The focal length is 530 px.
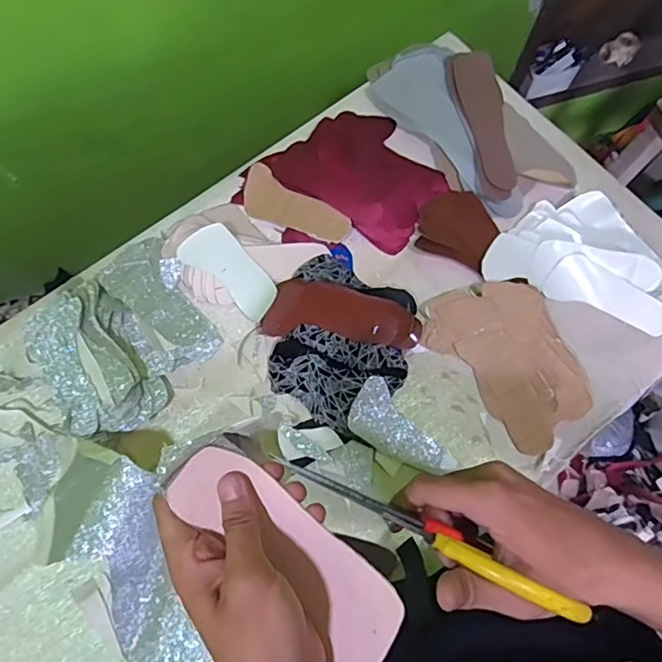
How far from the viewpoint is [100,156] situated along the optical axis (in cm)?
110.6

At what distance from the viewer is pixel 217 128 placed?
1095mm

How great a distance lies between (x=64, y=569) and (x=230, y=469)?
0.437 metres

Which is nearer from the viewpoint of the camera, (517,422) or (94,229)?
(517,422)

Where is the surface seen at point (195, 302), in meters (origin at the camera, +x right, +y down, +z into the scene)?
(-0.184, -0.039, 0.723)

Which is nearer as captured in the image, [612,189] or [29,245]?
[612,189]

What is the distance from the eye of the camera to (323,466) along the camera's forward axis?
0.662m

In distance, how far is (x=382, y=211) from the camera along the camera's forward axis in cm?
75.5

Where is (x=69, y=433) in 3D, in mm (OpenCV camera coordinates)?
(-325, 128, 663)

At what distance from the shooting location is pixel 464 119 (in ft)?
2.550

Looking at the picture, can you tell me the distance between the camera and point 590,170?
0.796m

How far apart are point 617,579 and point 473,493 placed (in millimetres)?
95

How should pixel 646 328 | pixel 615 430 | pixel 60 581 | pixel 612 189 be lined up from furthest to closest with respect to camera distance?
pixel 615 430 > pixel 612 189 > pixel 646 328 > pixel 60 581

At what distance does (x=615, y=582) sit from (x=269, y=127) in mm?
1025

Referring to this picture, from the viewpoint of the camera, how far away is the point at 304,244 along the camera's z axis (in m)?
0.737

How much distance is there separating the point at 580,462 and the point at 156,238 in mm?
1207

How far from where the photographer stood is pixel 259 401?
686 millimetres

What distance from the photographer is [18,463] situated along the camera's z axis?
650 millimetres

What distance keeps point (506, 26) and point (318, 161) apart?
2.281 feet

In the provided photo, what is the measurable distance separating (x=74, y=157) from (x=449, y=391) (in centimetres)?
90.1

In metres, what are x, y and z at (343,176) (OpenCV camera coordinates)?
(0.018, -0.220, 0.757)

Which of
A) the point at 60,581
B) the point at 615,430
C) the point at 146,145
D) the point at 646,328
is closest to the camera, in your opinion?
the point at 60,581

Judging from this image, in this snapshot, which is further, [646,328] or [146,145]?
[146,145]
